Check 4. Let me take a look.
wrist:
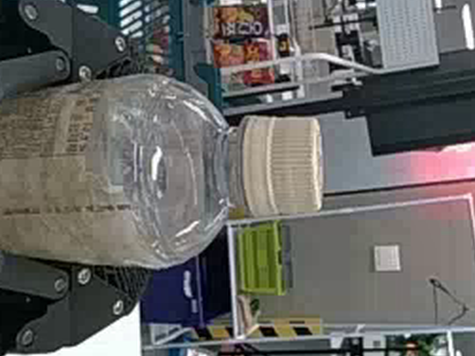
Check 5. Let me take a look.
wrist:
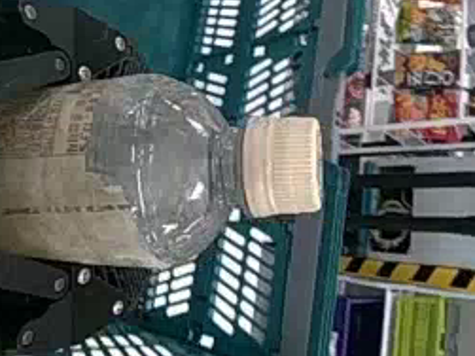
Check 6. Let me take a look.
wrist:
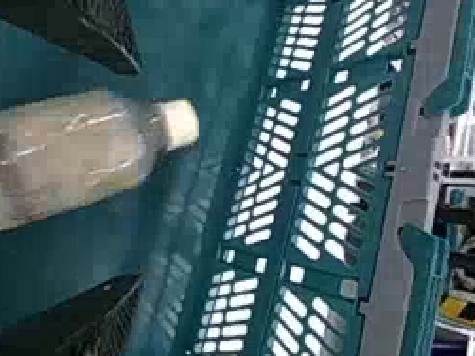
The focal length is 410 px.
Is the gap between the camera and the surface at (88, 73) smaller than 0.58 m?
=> Yes.
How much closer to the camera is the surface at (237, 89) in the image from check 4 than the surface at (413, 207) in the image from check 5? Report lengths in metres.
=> 0.42 m.
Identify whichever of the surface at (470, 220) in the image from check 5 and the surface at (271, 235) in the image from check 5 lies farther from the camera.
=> The surface at (470, 220) in the image from check 5.
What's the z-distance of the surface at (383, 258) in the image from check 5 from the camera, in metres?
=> 2.09 m.
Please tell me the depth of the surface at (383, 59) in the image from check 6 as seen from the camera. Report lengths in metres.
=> 0.31 m.
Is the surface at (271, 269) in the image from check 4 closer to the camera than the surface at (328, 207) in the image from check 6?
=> No.
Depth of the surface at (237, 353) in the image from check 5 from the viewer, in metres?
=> 0.36 m.
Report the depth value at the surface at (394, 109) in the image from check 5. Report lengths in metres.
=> 1.30 m.
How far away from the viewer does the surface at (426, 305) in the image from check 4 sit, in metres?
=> 1.89 m.
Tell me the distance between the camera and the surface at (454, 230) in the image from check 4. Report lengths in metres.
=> 1.87 m.
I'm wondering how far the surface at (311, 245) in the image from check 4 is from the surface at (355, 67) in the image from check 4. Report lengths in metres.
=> 1.05 m.
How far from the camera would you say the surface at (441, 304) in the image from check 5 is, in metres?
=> 1.53 m.
